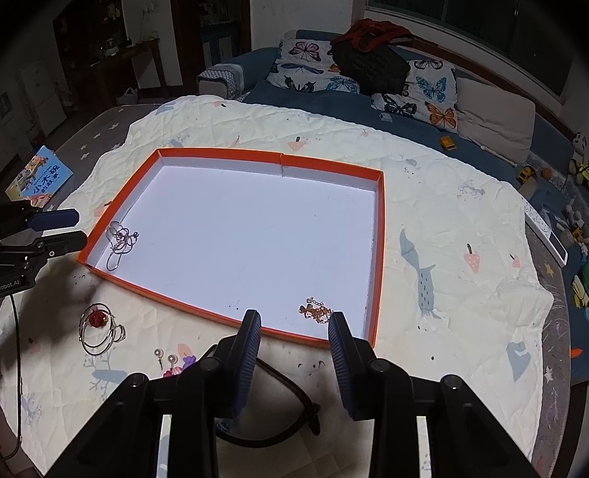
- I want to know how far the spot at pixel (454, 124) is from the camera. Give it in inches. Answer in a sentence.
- The z-distance from the camera to the spot at pixel (454, 124) is 44.6 in.
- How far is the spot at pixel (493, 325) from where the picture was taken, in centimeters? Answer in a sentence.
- The estimated depth of the spot at pixel (493, 325) from the camera is 18.0 cm.
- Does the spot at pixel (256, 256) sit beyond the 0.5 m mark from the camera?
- No.
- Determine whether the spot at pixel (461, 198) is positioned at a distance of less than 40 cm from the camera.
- Yes.
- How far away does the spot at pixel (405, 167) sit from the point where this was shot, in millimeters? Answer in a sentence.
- The z-distance from the camera to the spot at pixel (405, 167) is 315 mm.
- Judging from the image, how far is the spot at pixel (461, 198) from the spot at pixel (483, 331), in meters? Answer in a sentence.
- The real-world distance between the spot at pixel (461, 198) and the spot at pixel (483, 331) is approximately 0.188 m.
